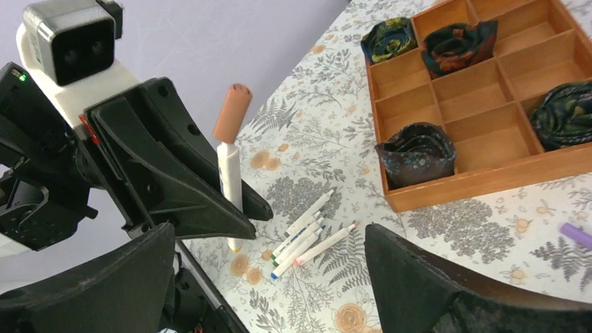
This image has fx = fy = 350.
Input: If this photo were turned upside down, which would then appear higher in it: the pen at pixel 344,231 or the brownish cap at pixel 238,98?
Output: The pen
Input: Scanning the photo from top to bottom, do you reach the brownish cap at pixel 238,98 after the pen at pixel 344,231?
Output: No
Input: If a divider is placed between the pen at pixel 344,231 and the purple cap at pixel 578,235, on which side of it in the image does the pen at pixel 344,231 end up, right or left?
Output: Left
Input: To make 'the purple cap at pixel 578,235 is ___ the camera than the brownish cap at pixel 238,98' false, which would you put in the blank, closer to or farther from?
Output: Closer to
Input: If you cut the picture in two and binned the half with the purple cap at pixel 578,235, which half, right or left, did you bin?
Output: Right
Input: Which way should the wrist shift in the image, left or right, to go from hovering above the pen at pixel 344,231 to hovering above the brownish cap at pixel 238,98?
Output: Left
